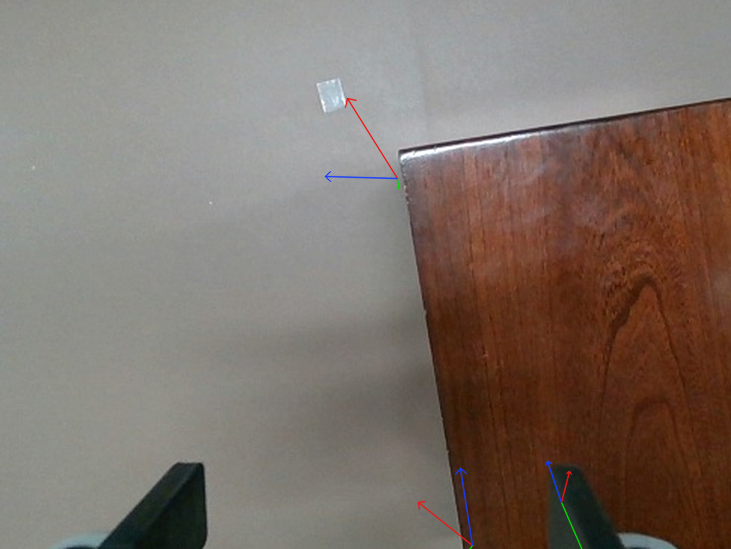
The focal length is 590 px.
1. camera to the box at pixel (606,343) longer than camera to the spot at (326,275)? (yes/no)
No
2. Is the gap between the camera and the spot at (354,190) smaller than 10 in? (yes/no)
No
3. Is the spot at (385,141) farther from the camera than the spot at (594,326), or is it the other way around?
The spot at (385,141) is further away.
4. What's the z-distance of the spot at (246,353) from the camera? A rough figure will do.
About 25 in.
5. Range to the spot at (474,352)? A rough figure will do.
Maybe 16 in.
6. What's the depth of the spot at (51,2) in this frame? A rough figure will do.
23 in or so.
